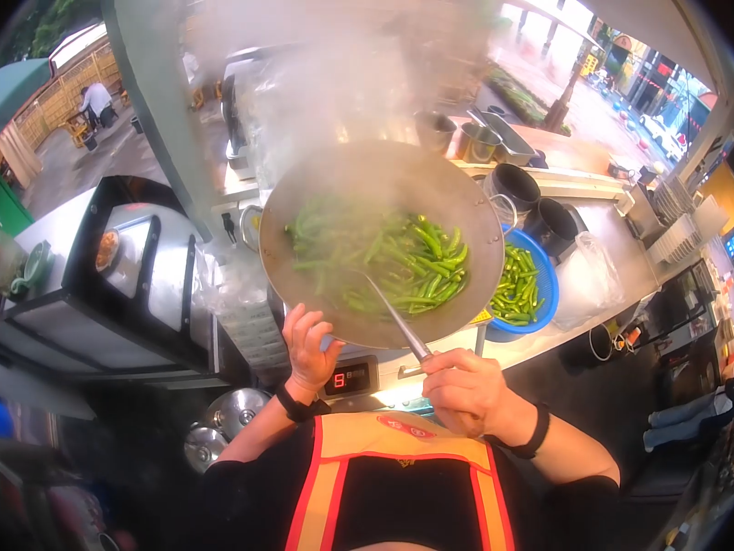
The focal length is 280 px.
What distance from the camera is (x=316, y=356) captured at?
397 mm

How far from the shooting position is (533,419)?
26.0 centimetres

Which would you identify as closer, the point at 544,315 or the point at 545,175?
the point at 544,315

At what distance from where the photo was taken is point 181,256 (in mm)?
793

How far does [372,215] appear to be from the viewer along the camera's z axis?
1.817 feet

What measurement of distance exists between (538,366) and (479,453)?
1.515 metres

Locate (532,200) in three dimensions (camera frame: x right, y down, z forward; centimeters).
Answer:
(49.5, -22.7, 71.7)

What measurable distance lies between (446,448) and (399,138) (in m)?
0.654

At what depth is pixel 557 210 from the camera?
71.0 centimetres

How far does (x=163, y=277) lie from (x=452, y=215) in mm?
772

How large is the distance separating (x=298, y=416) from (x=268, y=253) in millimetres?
277

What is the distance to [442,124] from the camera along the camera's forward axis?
85.5cm

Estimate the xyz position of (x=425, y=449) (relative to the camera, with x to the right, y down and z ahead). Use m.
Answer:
(0.067, 0.195, 0.269)

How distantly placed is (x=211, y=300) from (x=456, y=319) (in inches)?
24.70

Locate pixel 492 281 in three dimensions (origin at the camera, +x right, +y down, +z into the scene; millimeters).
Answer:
(223, 8, 467)

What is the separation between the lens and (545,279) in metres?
0.698

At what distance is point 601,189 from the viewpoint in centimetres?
101.0

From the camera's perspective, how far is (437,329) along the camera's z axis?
42.0cm

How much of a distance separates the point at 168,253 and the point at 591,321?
137.5 cm
